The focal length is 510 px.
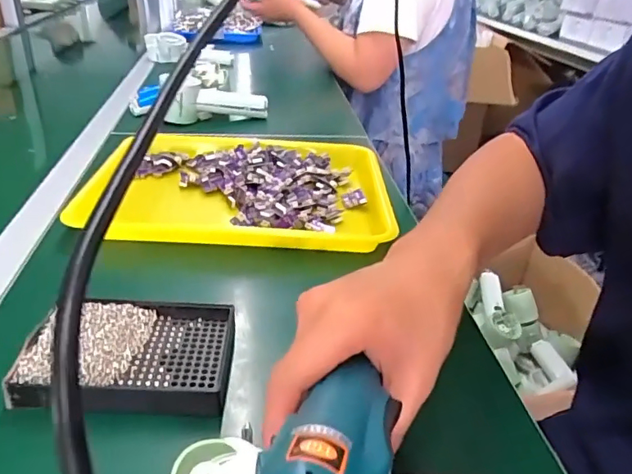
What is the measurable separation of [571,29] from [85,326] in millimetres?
1770

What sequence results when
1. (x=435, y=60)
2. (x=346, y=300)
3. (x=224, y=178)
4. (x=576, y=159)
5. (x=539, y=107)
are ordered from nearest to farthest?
(x=346, y=300) → (x=576, y=159) → (x=539, y=107) → (x=224, y=178) → (x=435, y=60)

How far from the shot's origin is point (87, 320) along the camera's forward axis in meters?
0.36

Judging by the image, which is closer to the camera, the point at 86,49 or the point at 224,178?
the point at 224,178

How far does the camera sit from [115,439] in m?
0.33

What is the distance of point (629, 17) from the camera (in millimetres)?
1396

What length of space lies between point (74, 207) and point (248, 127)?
0.43 metres

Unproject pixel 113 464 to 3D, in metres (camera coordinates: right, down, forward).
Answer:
(-0.132, 0.148, 0.325)

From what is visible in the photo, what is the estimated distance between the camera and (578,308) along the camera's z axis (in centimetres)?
107.2

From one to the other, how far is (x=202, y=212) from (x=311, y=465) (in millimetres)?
435

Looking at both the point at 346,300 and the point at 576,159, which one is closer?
the point at 346,300

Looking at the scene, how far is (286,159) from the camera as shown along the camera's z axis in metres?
0.66

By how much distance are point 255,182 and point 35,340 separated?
0.992 feet

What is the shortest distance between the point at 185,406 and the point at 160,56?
3.260ft

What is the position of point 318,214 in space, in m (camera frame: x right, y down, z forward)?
(0.002, -0.025, 0.552)

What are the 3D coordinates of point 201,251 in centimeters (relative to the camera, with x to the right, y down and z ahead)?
(-11.5, 1.5, 50.5)

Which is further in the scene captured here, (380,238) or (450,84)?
(450,84)

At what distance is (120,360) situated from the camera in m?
0.35

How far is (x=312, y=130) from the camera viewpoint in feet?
3.97

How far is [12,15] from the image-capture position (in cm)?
141.1

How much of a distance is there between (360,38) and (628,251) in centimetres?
80.9

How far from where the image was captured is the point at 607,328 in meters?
0.43

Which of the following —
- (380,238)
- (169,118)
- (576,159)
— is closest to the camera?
(576,159)
